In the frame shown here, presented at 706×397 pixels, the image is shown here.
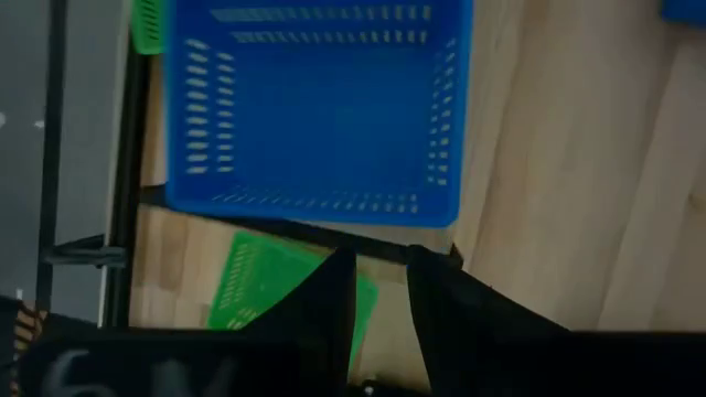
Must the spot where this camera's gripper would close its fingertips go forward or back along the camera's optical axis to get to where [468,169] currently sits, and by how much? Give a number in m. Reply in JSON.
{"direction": "forward", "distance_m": 0.246}

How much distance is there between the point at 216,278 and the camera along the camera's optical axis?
393 mm

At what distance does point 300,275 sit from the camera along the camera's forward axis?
39.1cm

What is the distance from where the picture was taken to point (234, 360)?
0.110 feet

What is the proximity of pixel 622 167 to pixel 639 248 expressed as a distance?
8.2 cm

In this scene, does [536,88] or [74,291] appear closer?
[536,88]

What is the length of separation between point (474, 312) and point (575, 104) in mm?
349

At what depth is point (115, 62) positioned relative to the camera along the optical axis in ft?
1.26

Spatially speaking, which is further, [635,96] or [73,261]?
[73,261]

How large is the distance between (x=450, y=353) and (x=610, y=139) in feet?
1.17

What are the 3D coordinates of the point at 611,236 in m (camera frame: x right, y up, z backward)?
(0.250, -0.034, -0.345)

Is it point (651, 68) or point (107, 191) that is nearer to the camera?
point (651, 68)

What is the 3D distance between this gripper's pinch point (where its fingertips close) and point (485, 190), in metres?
0.28

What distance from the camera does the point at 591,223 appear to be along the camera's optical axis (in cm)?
34.6

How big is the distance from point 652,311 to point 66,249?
62.4cm

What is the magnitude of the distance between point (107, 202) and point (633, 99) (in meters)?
0.56

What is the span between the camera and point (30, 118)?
0.40 meters

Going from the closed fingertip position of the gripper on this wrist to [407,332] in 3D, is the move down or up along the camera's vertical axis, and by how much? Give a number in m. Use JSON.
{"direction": "down", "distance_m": 0.121}

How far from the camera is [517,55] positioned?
1.115 ft

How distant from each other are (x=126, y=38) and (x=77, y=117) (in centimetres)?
10.5

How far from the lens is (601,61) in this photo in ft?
1.09

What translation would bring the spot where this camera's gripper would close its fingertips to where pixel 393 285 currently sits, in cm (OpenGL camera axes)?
(3.0, -6.9, -26.7)

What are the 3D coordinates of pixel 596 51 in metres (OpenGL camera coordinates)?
(0.226, 0.141, -0.331)

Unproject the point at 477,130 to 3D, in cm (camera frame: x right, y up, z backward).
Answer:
(12.0, 7.0, -35.1)

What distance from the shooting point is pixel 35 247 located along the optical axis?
41.5 centimetres
